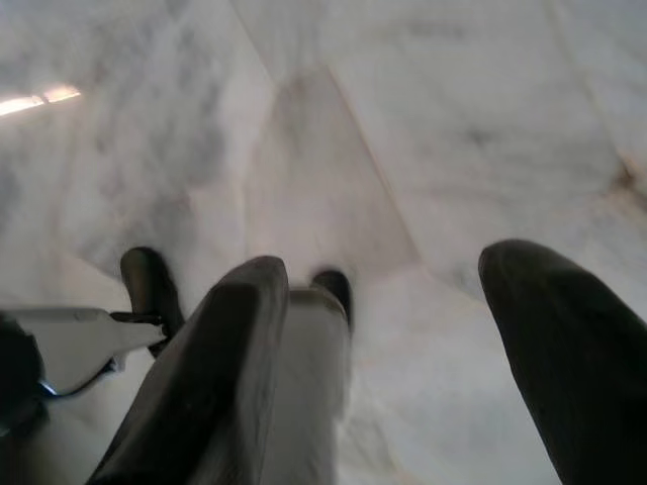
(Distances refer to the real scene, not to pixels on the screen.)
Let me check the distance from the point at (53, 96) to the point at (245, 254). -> About 396mm.
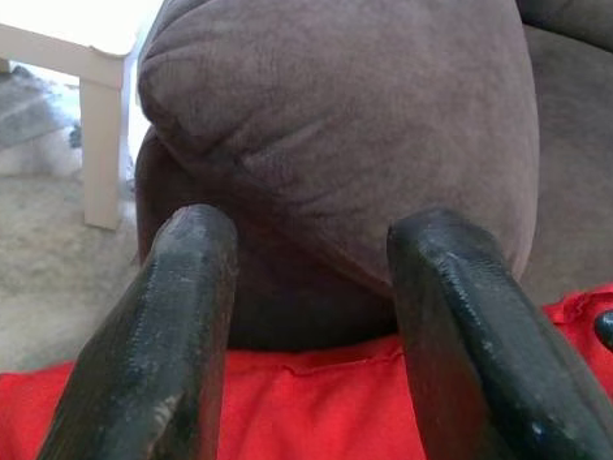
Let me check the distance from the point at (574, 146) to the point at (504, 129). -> About 230mm.
